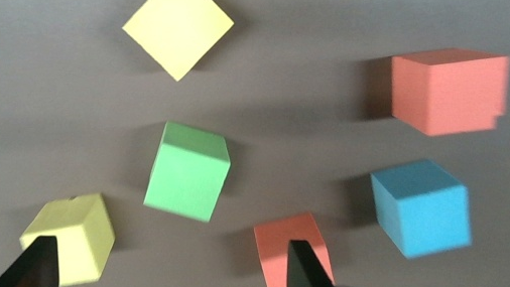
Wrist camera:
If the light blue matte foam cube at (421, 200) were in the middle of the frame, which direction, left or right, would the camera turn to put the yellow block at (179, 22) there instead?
left
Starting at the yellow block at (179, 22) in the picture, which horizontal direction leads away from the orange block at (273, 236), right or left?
left
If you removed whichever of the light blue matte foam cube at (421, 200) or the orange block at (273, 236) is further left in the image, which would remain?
the light blue matte foam cube
